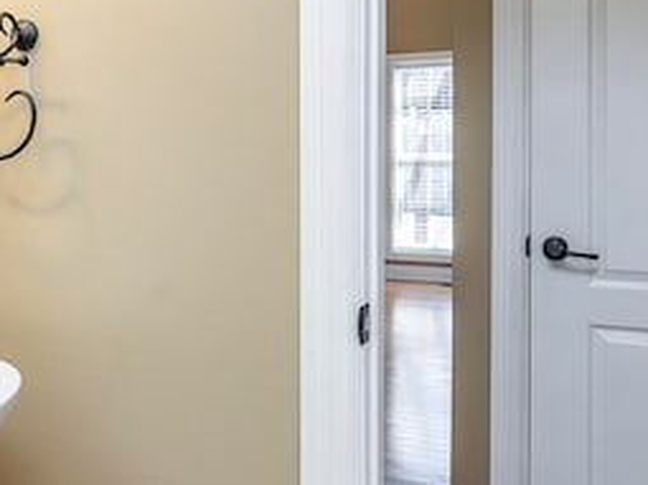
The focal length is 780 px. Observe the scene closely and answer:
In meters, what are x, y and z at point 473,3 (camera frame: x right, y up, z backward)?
(0.43, 0.70, -2.27)

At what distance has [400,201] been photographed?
7861 mm

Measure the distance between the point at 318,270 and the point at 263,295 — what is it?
11 centimetres

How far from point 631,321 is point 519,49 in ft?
2.59

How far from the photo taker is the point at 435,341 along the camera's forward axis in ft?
18.0

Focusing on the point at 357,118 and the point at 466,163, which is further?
the point at 466,163

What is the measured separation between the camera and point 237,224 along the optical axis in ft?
4.20

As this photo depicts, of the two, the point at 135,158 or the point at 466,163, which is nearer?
the point at 135,158

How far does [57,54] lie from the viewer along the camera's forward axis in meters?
1.34

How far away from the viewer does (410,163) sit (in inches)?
306

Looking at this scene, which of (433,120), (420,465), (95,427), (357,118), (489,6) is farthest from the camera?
(433,120)

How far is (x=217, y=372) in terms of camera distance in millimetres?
1322

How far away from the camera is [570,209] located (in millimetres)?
2261

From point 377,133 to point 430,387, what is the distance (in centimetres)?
334

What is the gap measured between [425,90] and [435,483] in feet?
16.3

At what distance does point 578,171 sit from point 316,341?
1267mm

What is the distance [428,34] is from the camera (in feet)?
23.8

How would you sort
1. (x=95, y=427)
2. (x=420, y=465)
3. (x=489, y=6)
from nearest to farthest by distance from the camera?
(x=95, y=427), (x=489, y=6), (x=420, y=465)

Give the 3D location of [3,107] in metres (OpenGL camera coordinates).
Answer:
(-0.61, 0.25, -1.40)

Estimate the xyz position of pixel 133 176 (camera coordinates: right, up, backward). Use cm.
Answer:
(-33, 12, -132)

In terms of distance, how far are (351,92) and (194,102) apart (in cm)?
27

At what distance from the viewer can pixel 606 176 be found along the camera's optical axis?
2.21 m
